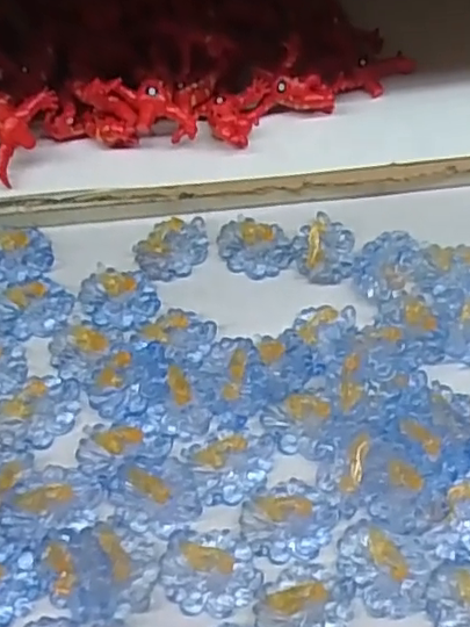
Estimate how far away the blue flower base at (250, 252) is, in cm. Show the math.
Endpoints: (218, 248), (292, 248)
Actual span ≈ 3.6 cm
Apparent span = 292 − 218 = 74 px
Focal length ≈ 680 px
Distance = focal length × actual span / apparent span = 680 × 3.6 / 74 = 33.1 cm
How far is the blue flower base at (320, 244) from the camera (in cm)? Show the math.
Endpoints: (324, 213), (324, 284)
Actual span ≈ 3.4 cm
Apparent span = 284 − 213 = 71 px
Distance = focal length × actual span / apparent span = 680 × 3.4 / 71 = 32.6 cm
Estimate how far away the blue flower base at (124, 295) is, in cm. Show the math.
Endpoints: (78, 298), (159, 298)
Actual span ≈ 3.8 cm
Apparent span = 159 − 78 = 81 px
Distance = focal length × actual span / apparent span = 680 × 3.8 / 81 = 31.9 cm
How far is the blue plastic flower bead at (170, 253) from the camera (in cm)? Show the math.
Endpoints: (133, 247), (208, 247)
Actual span ≈ 3.6 cm
Apparent span = 208 − 133 = 75 px
Distance = focal length × actual span / apparent span = 680 × 3.6 / 75 = 32.6 cm
